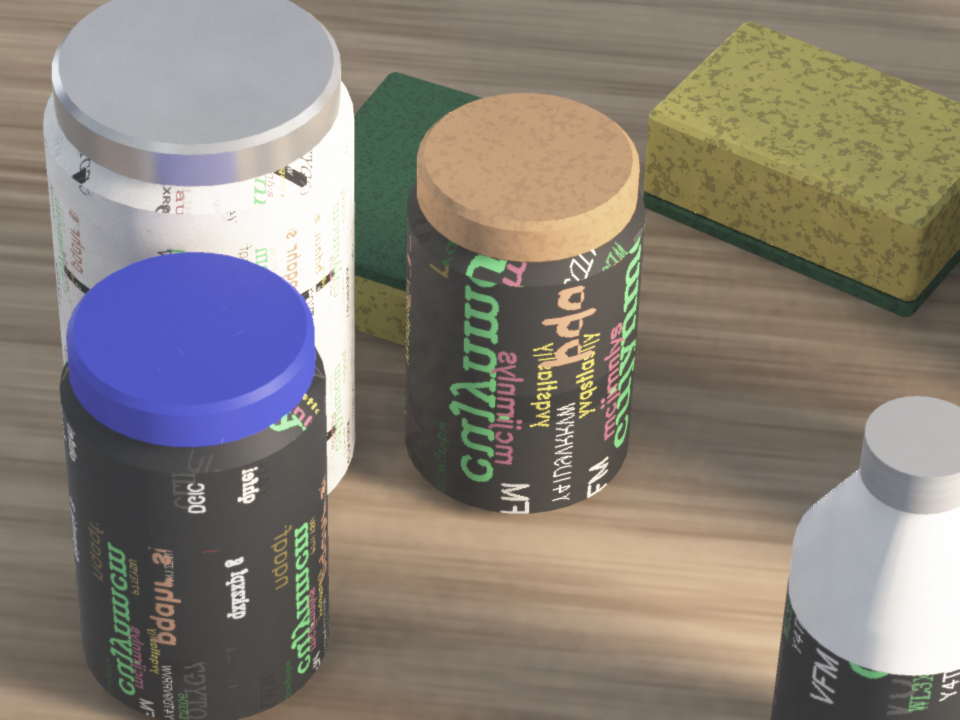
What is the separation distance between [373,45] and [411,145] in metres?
0.104

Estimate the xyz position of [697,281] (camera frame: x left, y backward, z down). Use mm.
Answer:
(-73, -1055, -26)

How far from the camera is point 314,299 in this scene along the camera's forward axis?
0.908 m

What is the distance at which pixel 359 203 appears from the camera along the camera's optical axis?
1.033m

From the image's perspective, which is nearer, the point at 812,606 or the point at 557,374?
the point at 812,606

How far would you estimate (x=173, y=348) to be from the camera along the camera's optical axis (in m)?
0.836

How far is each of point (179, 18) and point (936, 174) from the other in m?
0.273

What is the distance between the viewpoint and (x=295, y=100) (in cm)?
87.4

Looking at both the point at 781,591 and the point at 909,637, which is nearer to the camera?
the point at 909,637

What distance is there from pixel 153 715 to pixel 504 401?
0.138 meters

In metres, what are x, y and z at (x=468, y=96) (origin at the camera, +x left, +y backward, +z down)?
(0.004, -1.078, -0.090)

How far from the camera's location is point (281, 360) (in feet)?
2.736

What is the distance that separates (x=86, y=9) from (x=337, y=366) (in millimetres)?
280

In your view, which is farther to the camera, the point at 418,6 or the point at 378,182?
the point at 418,6

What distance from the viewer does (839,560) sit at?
80.6 centimetres

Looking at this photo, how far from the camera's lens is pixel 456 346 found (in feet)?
3.032

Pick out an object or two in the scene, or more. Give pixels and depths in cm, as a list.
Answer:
- sponge (813,166): 103.6 cm

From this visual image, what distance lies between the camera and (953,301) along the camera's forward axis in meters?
1.050
